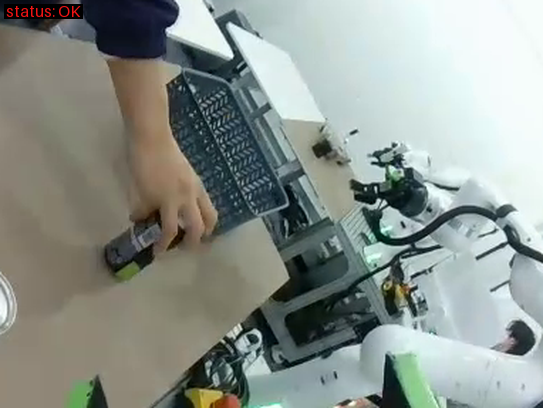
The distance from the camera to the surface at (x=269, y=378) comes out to 105.1 cm.
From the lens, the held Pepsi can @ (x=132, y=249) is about 64.2 cm away.
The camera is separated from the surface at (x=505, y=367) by 82.1 cm.
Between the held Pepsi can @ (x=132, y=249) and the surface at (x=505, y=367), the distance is 66.5 cm.
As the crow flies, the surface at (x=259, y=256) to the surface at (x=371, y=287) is 158.1 cm.
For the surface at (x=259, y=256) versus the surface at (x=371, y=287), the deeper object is the surface at (x=371, y=287).
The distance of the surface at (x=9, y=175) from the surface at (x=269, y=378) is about 70.5 cm.
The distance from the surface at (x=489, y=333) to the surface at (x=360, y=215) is 109.3 cm.
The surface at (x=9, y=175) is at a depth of 57.4 cm.
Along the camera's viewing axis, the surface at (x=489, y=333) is 253.6 cm out.
